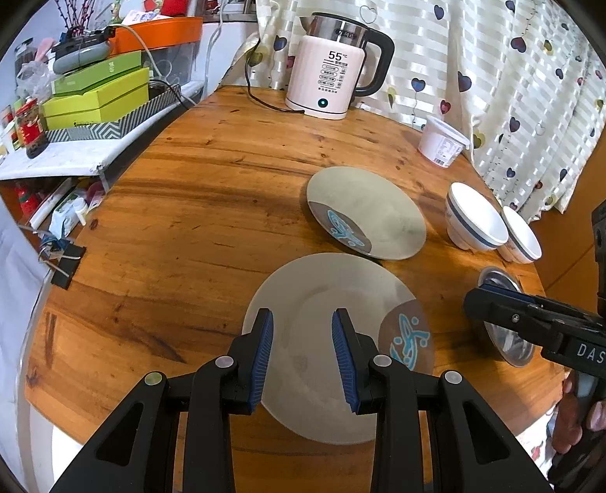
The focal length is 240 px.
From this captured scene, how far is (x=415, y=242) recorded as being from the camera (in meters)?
0.248

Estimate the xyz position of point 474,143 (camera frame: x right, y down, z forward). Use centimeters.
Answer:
(61.4, -37.5, 63.3)

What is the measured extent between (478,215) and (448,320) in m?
0.187

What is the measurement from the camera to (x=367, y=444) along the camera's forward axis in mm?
130

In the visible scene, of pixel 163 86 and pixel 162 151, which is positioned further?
pixel 163 86

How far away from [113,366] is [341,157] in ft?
1.291

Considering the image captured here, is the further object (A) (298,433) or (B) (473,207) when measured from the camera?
(B) (473,207)

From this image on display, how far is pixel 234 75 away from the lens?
511 mm

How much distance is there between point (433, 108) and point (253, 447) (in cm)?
87.5

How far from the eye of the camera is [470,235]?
0.802ft

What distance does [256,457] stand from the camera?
0.112 meters

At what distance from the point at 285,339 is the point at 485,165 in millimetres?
927

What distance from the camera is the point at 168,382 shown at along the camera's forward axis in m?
0.065

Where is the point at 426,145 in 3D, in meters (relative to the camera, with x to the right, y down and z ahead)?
(0.278, -0.229, 0.451)

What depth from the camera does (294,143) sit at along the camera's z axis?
1.174 feet

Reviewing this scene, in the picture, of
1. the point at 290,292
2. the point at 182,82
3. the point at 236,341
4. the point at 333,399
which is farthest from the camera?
the point at 182,82

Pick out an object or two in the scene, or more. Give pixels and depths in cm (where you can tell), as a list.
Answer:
- steel bowl [515,345]
- white tub [440,139]: 41.5 cm
- heart-print curtain [516,71]
- binder clip [64,262]
- pink electric kettle [333,83]: 40.0 cm

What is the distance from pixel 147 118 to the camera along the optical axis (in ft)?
1.156
